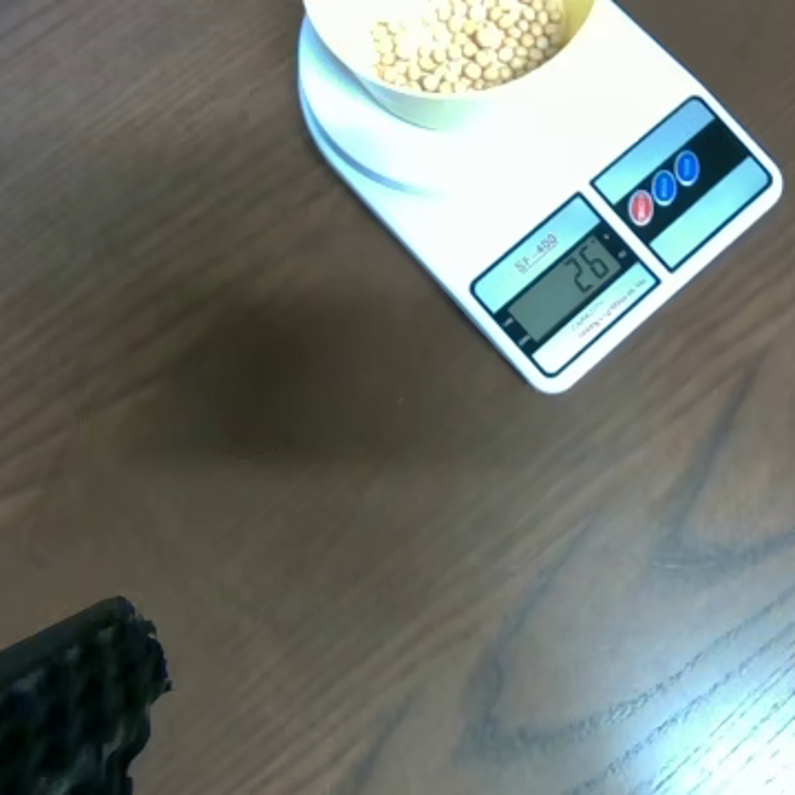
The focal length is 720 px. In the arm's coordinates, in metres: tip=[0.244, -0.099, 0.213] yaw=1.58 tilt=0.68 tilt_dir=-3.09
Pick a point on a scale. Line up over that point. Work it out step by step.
Scale: at (568, 206)
Going straight down, the gripper lands at: (518, 589)
Gap right in the image ≈ 0.023 m
Gap up in the image ≈ 0.166 m
Image right, in the arm's axes = (cos(yaw), sin(yaw)) = (cos(1.58), sin(1.58)) = (-0.009, 1.000)
Image up, in the arm's axes = (-sin(yaw), cos(yaw)) = (-1.000, -0.009)
Move = gap right × image right + gap up × image up = 0.023 × (-0.009, 1.000) + 0.166 × (-1.000, -0.009) = (-0.166, 0.022) m
Goal = tip + move = (0.244, -0.099) + (-0.166, 0.022) = (0.078, -0.077) m
Distance to move = √((-0.166)² + 0.022²) = 0.167 m
Lined up to begin with (within 0.02 m)? 0.167 ≥ 0.02, so no
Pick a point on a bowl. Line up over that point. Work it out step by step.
Bowl: at (431, 107)
Going straight down, the gripper lands at: (518, 589)
Gap right in the image ≈ -0.032 m
Gap up in the image ≈ 0.184 m
Image right, in the arm's axes = (cos(yaw), sin(yaw)) = (cos(1.58), sin(1.58)) = (-0.009, 1.000)
Image up, in the arm's axes = (-sin(yaw), cos(yaw)) = (-1.000, -0.009)
Move = gap right × image right + gap up × image up = -0.032 × (-0.009, 1.000) + 0.184 × (-1.000, -0.009) = (-0.184, -0.034) m
Goal = tip + move = (0.244, -0.099) + (-0.184, -0.034) = (0.060, -0.133) m
Distance to move = √((-0.184)² + (-0.034)²) = 0.187 m
Lined up to begin with (within 0.02 m)? 0.187 ≥ 0.02, so no
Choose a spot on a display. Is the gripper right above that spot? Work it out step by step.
Display: at (588, 268)
Going straight down, the gripper lands at: (518, 589)
Gap right in the image ≈ 0.031 m
Gap up in the image ≈ 0.139 m
Image right, in the arm's axes = (cos(yaw), sin(yaw)) = (cos(1.58), sin(1.58)) = (-0.009, 1.000)
Image up, in the arm's axes = (-sin(yaw), cos(yaw)) = (-1.000, -0.009)
Move = gap right × image right + gap up × image up = 0.031 × (-0.009, 1.000) + 0.139 × (-1.000, -0.009) = (-0.139, 0.030) m
Goal = tip + move = (0.244, -0.099) + (-0.139, 0.030) = (0.105, -0.069) m
Distance to move = √((-0.139)² + 0.030²) = 0.142 m
Lined up (within 0.02 m)? 0.142 ≥ 0.02, so no
